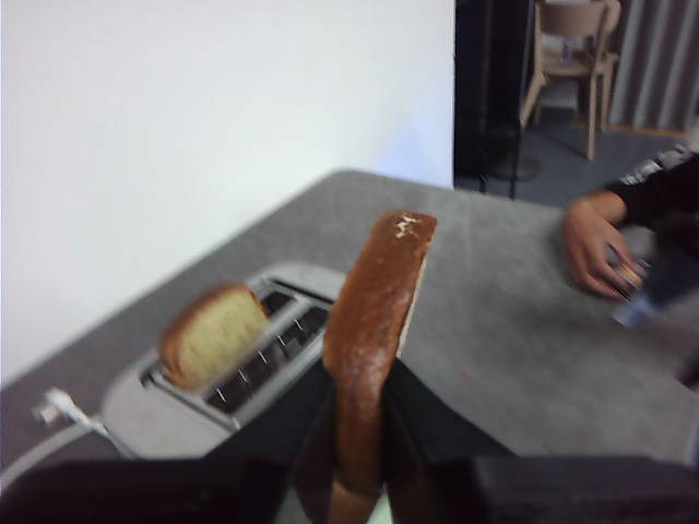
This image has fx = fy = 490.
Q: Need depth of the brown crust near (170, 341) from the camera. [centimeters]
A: 41 cm
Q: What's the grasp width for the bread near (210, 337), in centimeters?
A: 6 cm
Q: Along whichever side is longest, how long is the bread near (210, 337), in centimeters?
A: 10 cm
